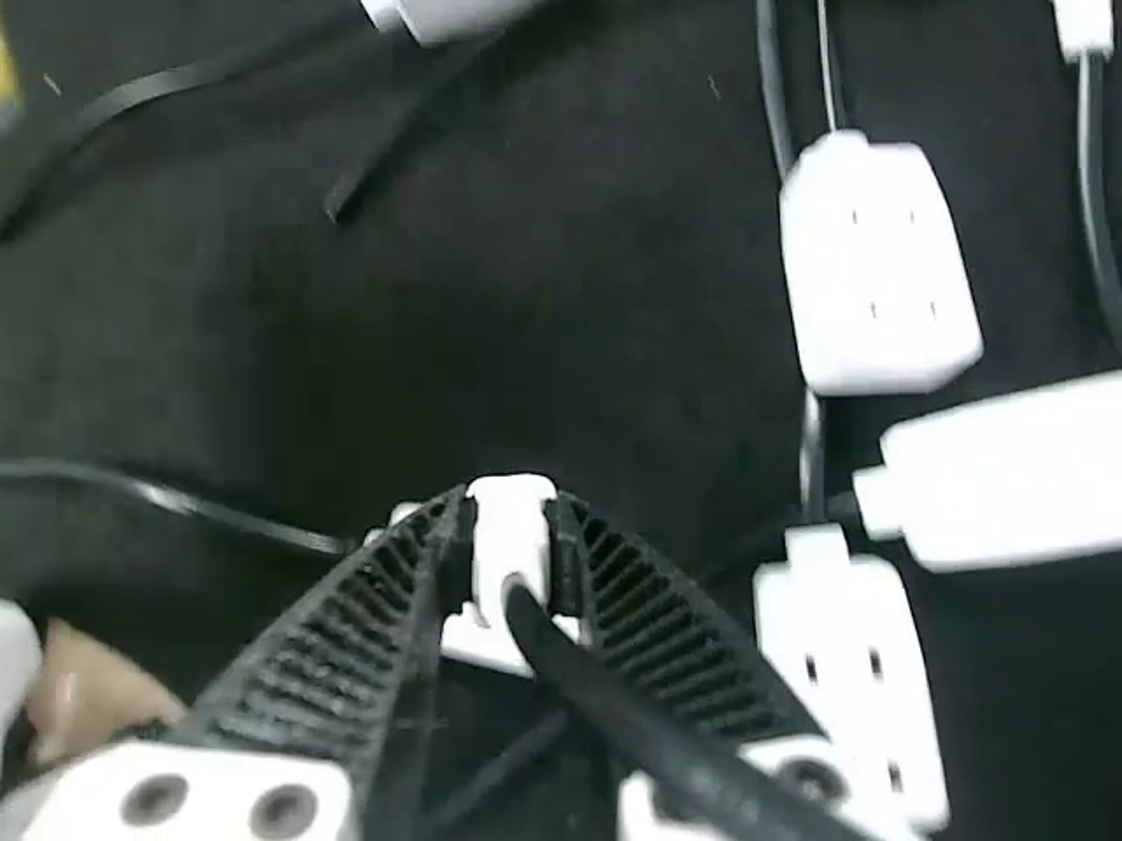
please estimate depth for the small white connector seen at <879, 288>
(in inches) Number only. 6.2
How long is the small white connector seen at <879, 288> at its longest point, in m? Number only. 0.058
